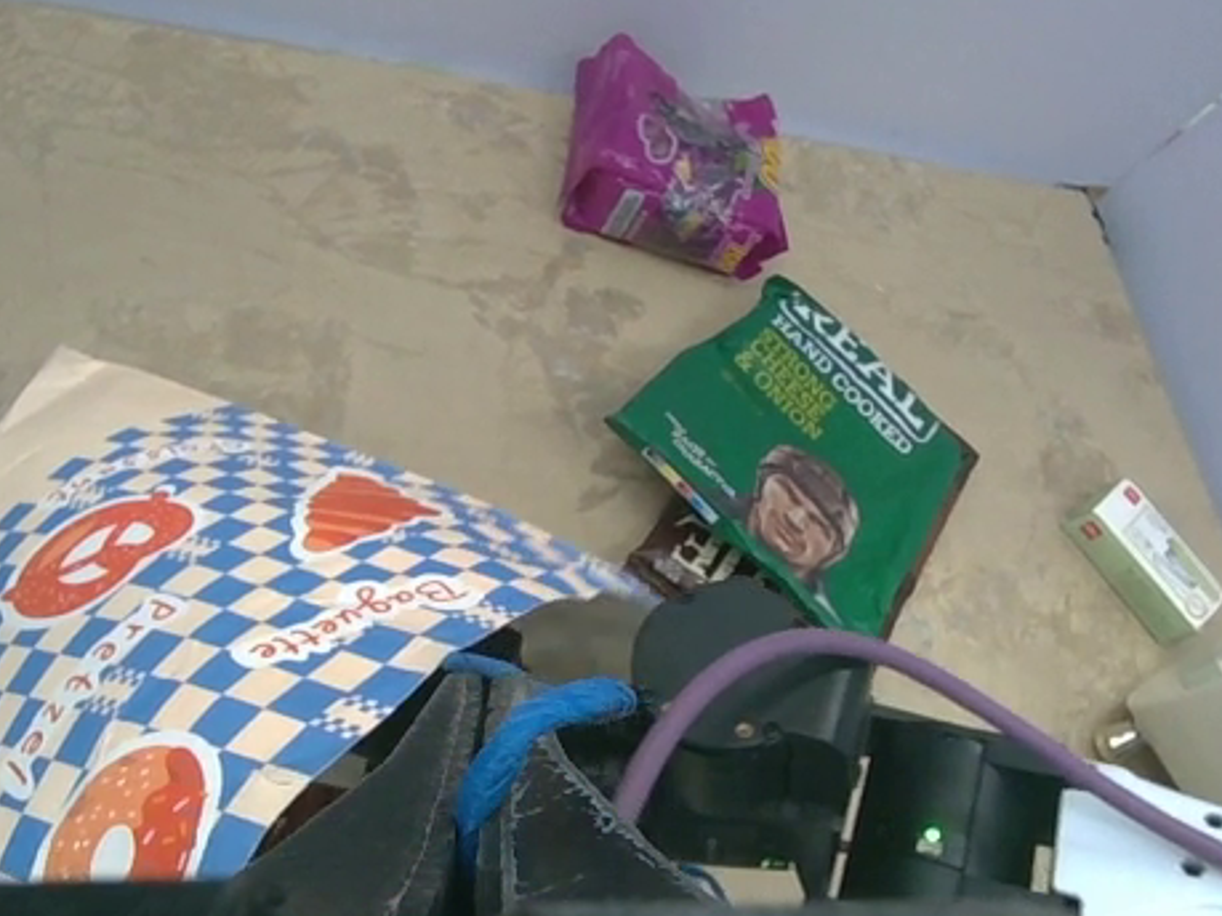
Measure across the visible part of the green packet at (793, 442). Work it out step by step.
Real span ≈ 19.0 cm
Endpoints: (696, 347), (919, 565)
Apparent span = sqrt((919 - 696)^2 + (565 - 347)^2) = 312 px
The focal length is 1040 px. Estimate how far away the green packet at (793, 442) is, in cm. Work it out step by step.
Depth = focal length * real span / apparent span = 1040 * 19.0 / 312 = 63.3 cm
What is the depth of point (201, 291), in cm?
59.1
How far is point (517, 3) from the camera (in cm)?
70.1
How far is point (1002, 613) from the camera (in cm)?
71.1
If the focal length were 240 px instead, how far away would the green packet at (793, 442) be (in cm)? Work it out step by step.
Depth = focal length * real span / apparent span = 240 * 19.0 / 312 = 14.6 cm
